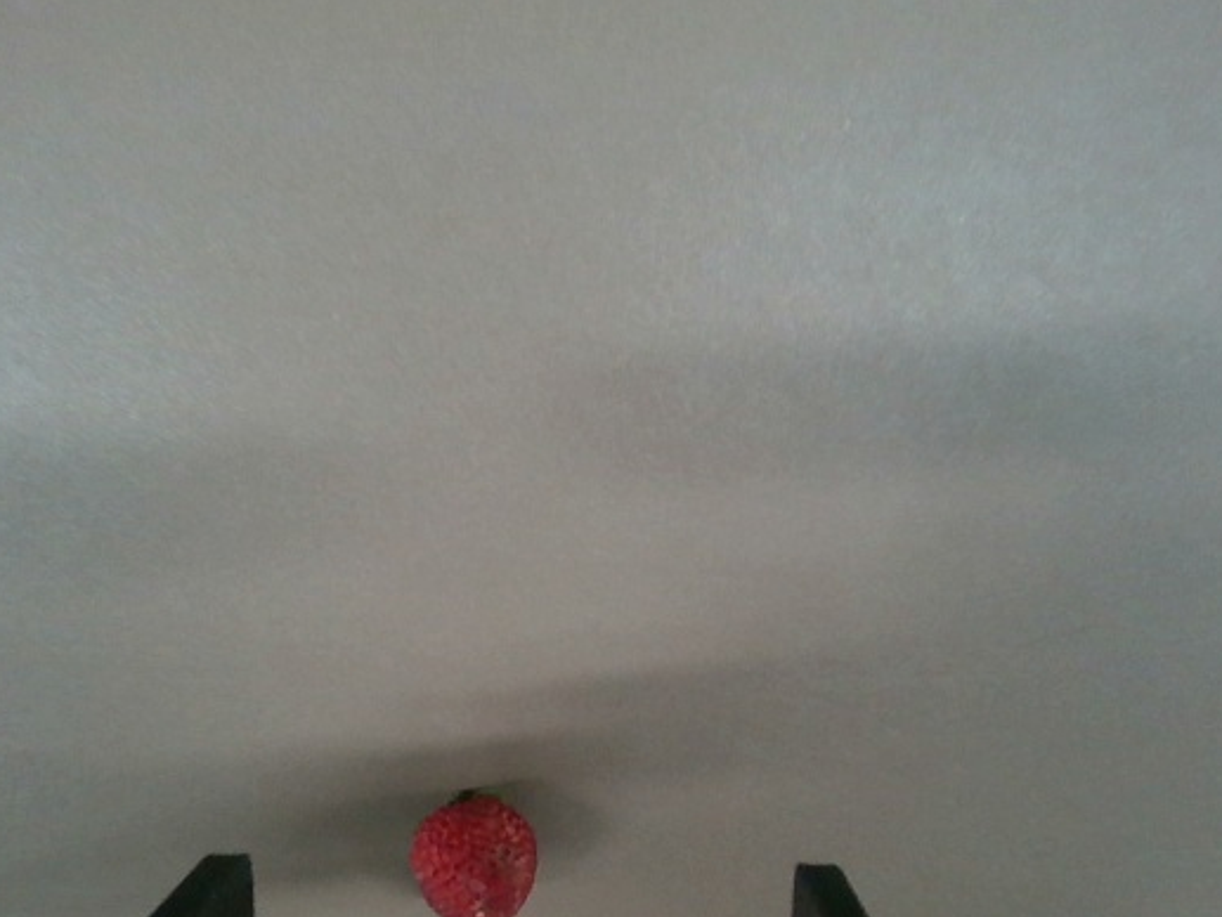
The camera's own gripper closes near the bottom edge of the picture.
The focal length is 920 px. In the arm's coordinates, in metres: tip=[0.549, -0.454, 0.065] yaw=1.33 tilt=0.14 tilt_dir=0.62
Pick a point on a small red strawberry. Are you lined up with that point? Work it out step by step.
Small red strawberry: pixel (471, 847)
Spot straight below the gripper: (511, 764)
Gap right in the picture ≈ -0.010 m
Gap up in the picture ≈ -0.010 m
Picture right, in the arm's axes = (cos(yaw), sin(yaw)) = (cos(1.33), sin(1.33)) = (0.238, 0.971)
Picture up, in the arm's axes = (-sin(yaw), cos(yaw)) = (-0.971, 0.238)
Move = gap right · picture right + gap up · picture up = -0.010 · (0.238, 0.971) + (-0.010) · (-0.971, 0.238) = (0.007, -0.012) m
Goal = tip + move = (0.549, -0.454) + (0.007, -0.012) = (0.556, -0.466) m
Length of the move = √(0.007² + (-0.012)²) = 0.014 m
Lined up (within 0.02 m)? 0.014 < 0.02, so yes
